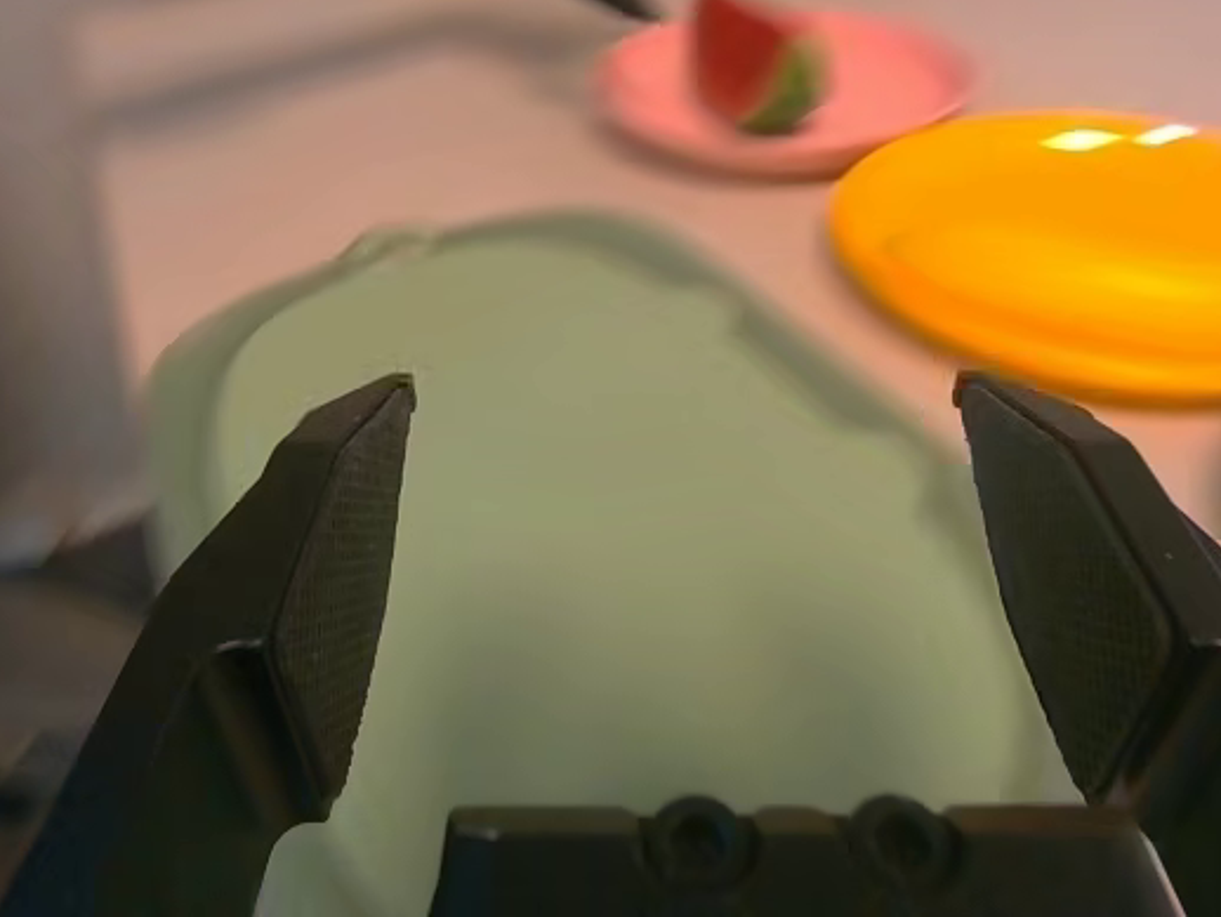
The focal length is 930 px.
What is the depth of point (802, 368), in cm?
29.7
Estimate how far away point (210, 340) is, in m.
0.330
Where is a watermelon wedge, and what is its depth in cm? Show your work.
Location: (755, 55)
Opposite edges: (727, 122), (776, 9)
Apparent size = sqrt((776 - 727)^2 + (122 - 9)^2) = 123 px
Real size: about 5.4 cm
Depth = focal length * real size / apparent size = 930 * 5.4 / 123 = 40.8 cm
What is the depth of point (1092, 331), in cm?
28.7
